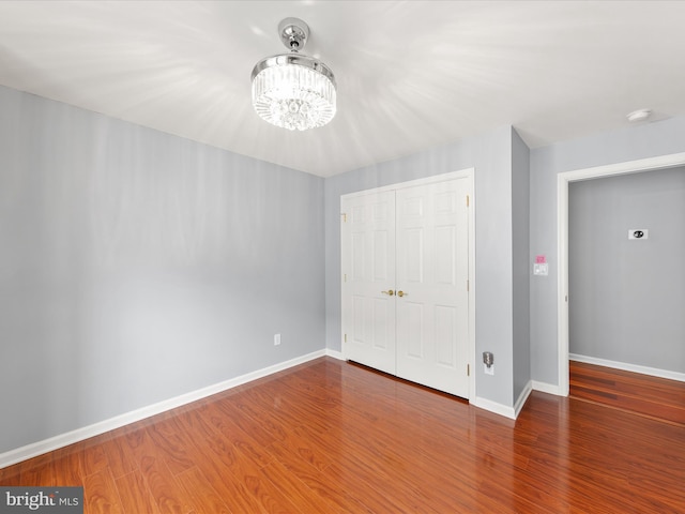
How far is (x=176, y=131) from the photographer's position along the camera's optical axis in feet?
8.66

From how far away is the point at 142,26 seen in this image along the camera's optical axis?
1429 mm

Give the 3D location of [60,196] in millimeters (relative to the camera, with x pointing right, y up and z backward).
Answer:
(-2069, 444, -2158)

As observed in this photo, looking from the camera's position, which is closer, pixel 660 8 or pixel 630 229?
pixel 660 8

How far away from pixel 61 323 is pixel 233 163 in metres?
2.00

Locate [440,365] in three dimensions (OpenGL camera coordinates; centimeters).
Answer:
(99, -110, -297)

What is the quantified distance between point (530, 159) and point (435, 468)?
2.97 metres

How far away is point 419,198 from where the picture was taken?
10.2ft

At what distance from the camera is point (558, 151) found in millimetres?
2879

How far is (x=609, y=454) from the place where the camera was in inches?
78.8

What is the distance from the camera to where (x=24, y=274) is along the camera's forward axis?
2004 mm

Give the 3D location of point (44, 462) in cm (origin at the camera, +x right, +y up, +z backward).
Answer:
(-201, -138, -198)

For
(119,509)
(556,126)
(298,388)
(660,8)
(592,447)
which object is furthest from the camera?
(298,388)

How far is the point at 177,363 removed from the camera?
271 cm

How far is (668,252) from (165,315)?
206 inches

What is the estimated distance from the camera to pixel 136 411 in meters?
2.46

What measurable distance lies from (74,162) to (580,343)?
5.64 metres

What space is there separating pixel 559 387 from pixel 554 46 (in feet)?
9.54

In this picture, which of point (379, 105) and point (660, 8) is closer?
point (660, 8)

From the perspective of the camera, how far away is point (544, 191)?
2963mm

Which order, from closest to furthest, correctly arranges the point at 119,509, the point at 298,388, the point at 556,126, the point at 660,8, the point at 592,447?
the point at 660,8
the point at 119,509
the point at 592,447
the point at 556,126
the point at 298,388

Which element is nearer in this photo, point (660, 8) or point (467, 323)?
point (660, 8)

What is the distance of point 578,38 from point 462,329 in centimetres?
223
